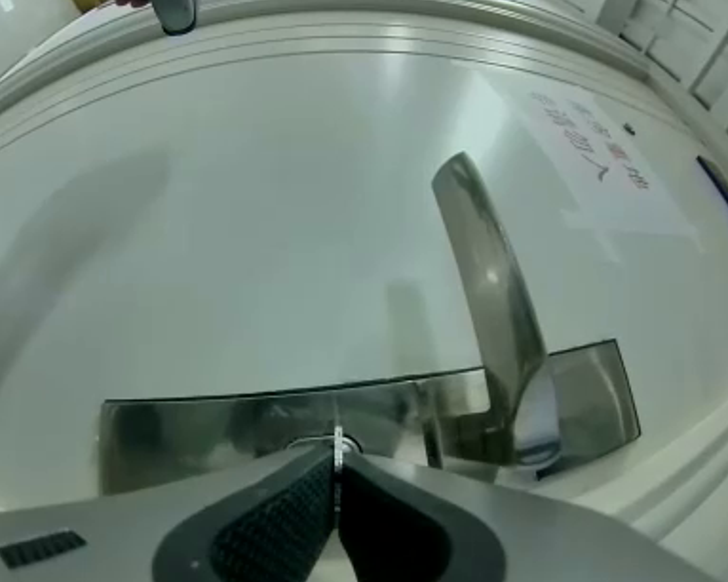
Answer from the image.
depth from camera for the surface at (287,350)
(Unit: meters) 0.152 m.
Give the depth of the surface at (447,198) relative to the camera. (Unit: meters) 0.137 m.
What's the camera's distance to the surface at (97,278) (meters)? 0.159 m.
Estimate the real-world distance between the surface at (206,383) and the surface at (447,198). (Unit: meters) 0.159 m.
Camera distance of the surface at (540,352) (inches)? 3.7 in.
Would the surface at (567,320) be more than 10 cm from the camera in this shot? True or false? True.
